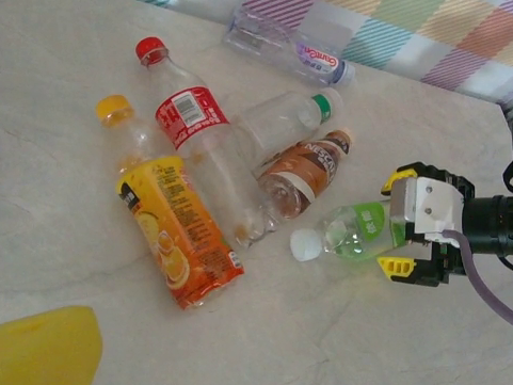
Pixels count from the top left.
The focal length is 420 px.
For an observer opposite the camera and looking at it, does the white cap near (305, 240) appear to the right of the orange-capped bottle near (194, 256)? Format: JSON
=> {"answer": "no"}
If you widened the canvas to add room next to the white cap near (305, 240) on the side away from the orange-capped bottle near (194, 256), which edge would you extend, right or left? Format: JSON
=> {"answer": "right"}
